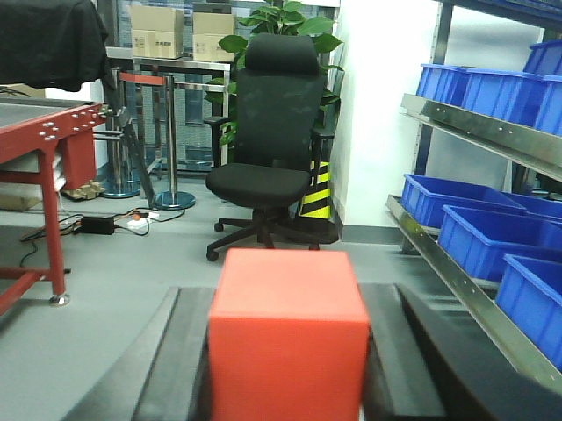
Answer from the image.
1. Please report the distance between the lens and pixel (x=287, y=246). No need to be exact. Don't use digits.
Eight feet.
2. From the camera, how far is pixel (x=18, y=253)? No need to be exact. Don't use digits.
Seven feet.
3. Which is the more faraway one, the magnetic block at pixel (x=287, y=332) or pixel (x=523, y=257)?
Pixel (x=523, y=257).
